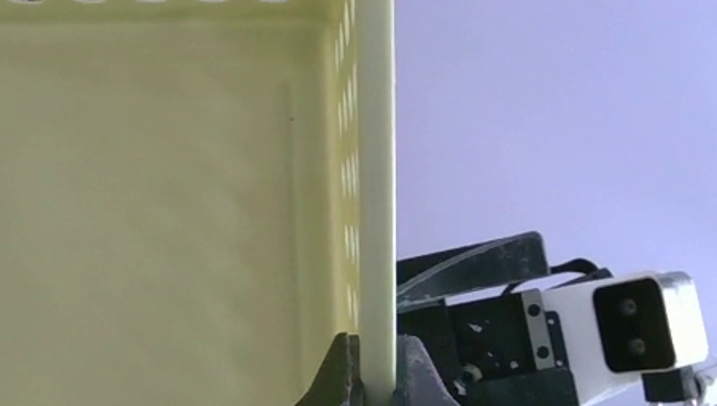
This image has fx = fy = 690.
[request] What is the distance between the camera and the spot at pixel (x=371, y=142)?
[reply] The camera is 11.3 centimetres from the spot at pixel (x=371, y=142).
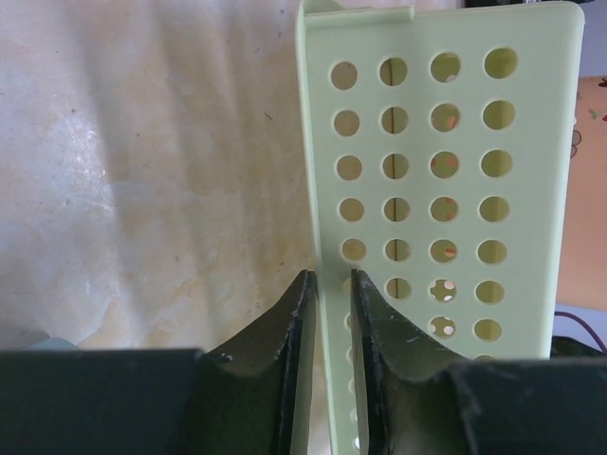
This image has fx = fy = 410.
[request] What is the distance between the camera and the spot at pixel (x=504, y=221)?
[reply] The camera is 12.4 centimetres from the spot at pixel (x=504, y=221).
